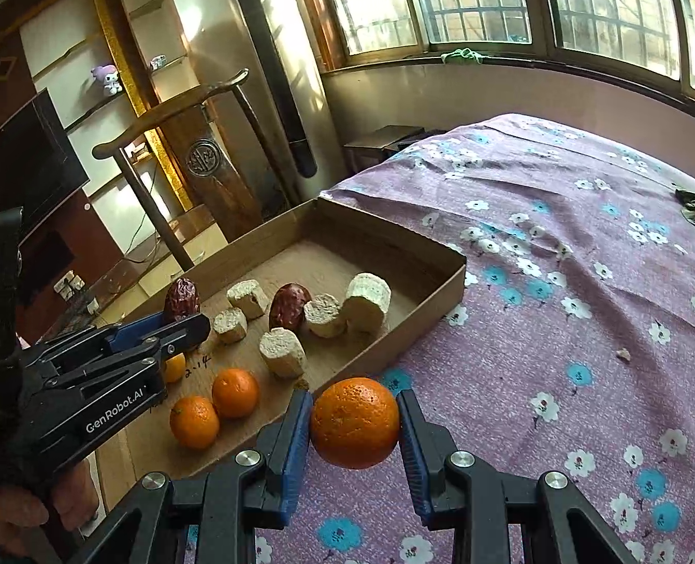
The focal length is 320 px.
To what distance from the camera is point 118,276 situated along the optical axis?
150.9 centimetres

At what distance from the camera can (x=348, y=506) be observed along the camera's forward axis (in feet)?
0.476

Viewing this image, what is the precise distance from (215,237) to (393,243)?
1.576 metres

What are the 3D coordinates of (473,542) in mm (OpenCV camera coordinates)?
(25, 50, 42)

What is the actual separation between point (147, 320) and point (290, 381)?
0.109 metres

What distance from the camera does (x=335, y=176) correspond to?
1.994m

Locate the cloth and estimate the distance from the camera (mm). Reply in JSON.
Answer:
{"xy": [589, 321], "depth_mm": 192}

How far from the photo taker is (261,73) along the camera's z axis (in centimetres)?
151.1

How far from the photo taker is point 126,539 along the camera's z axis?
3.9 cm

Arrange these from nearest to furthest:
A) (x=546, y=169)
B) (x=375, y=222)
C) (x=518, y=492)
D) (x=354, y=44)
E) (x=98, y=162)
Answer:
(x=518, y=492), (x=375, y=222), (x=546, y=169), (x=98, y=162), (x=354, y=44)

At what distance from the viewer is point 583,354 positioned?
0.570 feet

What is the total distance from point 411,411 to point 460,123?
1.584 metres

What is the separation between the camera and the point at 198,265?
0.305m

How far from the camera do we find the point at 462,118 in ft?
4.299

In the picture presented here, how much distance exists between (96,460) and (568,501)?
0.277 m

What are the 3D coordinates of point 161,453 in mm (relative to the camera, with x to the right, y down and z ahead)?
(-141, 124, 182)

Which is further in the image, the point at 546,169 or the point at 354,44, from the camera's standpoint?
the point at 354,44

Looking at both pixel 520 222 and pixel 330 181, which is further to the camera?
pixel 330 181
